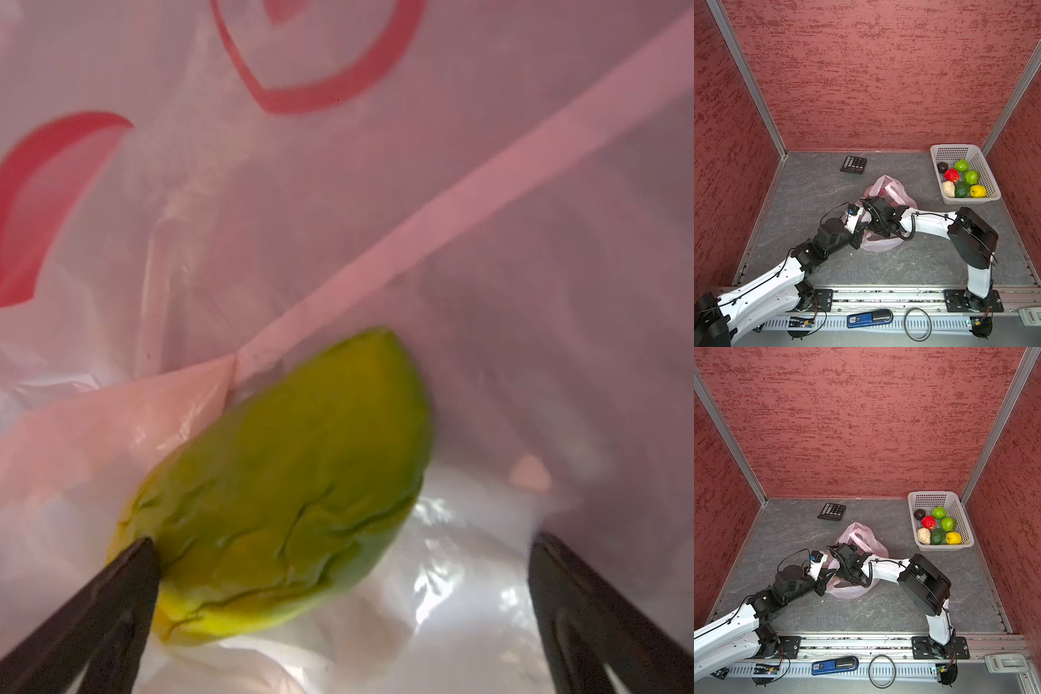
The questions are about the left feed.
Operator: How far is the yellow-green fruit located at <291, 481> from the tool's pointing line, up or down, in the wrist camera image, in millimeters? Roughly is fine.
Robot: 19 up
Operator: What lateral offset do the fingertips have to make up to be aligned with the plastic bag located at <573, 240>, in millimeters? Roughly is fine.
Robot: 49 right
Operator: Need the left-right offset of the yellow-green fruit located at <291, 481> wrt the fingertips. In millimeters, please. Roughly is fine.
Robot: 10 left
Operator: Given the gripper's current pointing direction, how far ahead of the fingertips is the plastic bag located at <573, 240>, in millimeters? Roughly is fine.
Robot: 17
